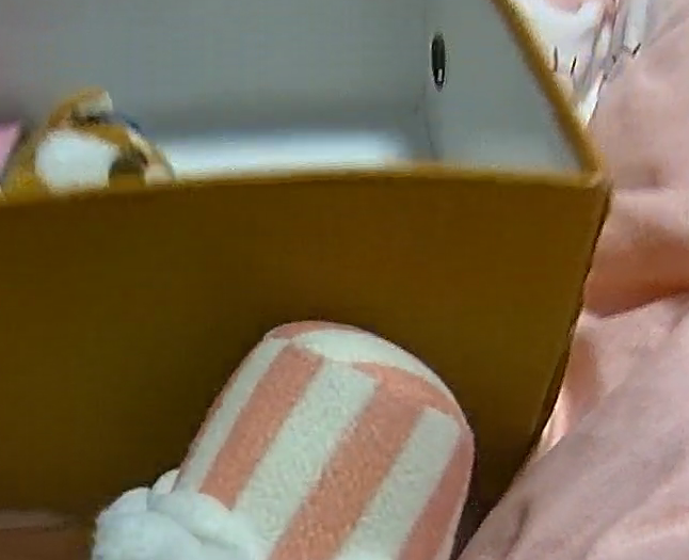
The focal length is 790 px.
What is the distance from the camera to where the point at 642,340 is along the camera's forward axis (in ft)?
0.668

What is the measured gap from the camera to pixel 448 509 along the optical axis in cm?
13.0

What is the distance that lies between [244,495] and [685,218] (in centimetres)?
14.9

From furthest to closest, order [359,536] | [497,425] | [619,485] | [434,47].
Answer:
[434,47], [497,425], [619,485], [359,536]

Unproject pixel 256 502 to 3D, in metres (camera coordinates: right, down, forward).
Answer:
(-0.013, 0.034, 0.117)

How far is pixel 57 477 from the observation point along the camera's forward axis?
211mm

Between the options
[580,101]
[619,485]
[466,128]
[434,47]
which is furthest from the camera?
[580,101]

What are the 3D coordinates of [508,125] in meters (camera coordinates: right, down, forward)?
(0.049, -0.048, 0.234)

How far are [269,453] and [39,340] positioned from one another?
80mm

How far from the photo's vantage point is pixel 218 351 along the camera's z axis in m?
0.181

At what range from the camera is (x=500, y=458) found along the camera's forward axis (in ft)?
0.694

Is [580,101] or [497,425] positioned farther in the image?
[580,101]

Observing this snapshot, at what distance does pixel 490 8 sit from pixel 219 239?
135 millimetres

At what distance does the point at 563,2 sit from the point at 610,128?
0.587 feet

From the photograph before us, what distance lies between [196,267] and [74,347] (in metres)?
0.039

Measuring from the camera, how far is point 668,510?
5.76 inches

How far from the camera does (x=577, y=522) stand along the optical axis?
16.1 centimetres

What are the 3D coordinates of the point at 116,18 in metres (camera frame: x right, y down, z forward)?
(-0.097, -0.121, 0.333)

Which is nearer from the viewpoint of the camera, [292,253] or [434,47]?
[292,253]

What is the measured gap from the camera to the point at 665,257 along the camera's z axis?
0.209 meters

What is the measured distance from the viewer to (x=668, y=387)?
0.177 meters

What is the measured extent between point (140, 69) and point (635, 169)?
220mm

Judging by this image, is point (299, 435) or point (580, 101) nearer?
point (299, 435)
